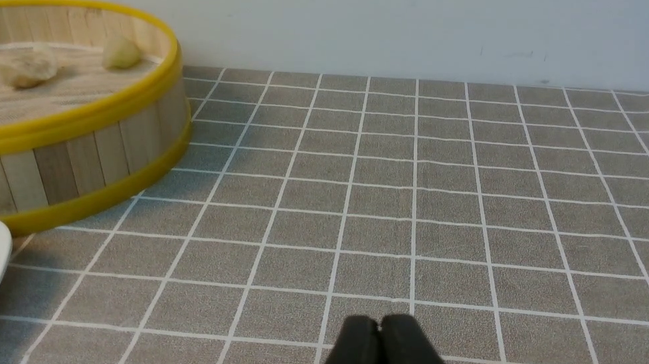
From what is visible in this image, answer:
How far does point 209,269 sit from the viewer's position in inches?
13.45

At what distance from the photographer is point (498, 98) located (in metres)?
0.532

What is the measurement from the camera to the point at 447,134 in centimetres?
47.9

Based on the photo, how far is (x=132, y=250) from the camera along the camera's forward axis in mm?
355

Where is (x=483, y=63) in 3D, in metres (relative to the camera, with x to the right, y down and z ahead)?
(0.145, -0.109, 0.549)

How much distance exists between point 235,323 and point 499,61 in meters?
0.363

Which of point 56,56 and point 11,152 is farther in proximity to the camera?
point 56,56

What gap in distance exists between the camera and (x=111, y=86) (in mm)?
431

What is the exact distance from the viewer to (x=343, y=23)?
1.770 ft

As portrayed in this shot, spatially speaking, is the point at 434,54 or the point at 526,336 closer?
the point at 526,336

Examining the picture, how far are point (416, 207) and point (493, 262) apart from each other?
0.218 feet

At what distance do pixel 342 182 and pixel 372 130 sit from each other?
0.079m

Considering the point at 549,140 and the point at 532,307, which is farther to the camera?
the point at 549,140

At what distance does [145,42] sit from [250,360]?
277mm

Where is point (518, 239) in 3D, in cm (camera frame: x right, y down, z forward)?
(12.1, 3.6, 36.9)

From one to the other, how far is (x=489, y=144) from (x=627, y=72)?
0.584 feet

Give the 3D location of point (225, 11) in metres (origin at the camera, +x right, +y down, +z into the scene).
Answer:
(-0.087, -0.151, 0.543)

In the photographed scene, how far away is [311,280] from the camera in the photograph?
33.6cm

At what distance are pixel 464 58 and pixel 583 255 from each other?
249 mm

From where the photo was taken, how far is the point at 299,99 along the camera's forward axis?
1.717 ft

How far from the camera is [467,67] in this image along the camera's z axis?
552mm
